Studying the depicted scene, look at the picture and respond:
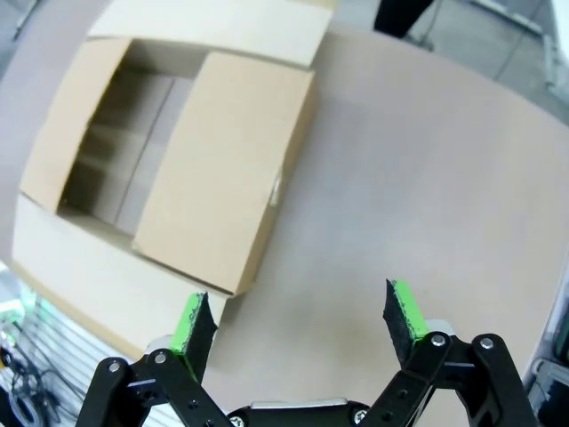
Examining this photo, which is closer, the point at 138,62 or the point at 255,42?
the point at 255,42

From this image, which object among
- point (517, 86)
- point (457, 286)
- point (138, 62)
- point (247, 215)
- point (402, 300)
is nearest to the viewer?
point (402, 300)

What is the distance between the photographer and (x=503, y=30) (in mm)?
1282

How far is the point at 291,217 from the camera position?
1.351ft

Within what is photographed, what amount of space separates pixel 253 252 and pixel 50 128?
0.33 meters

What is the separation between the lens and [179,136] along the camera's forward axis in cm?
32.8

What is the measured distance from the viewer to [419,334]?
10.2 centimetres

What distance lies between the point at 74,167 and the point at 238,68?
336 millimetres

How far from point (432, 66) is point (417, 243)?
26.4cm

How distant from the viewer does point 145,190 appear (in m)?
0.43

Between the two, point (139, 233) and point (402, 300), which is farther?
point (139, 233)

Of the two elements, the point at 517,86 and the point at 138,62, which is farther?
the point at 517,86

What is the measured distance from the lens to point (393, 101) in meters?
0.41

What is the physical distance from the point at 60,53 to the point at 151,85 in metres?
0.29

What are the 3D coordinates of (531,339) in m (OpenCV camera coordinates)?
(0.364, 0.176, 0.358)

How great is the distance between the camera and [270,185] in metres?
0.31

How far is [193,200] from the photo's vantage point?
0.32 m

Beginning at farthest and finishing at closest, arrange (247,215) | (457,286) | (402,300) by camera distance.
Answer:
(457,286) > (247,215) > (402,300)

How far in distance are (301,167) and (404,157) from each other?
0.14 metres

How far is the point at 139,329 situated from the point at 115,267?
73 mm

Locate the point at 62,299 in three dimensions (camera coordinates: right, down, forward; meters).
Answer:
(-0.279, 0.099, 0.332)

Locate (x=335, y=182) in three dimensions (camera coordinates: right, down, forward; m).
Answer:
(0.064, -0.048, 0.410)

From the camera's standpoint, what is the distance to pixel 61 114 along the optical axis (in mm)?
349
